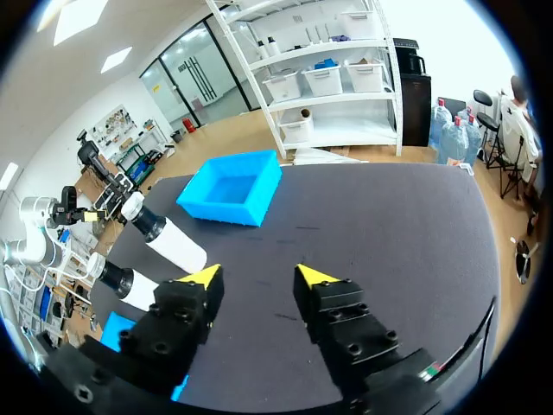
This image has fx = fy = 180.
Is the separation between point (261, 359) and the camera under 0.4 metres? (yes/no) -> yes
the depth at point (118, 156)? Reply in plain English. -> Estimated at 3.20 metres.
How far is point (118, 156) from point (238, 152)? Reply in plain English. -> approx 3.25 metres
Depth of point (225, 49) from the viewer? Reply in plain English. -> Around 2.40 metres.
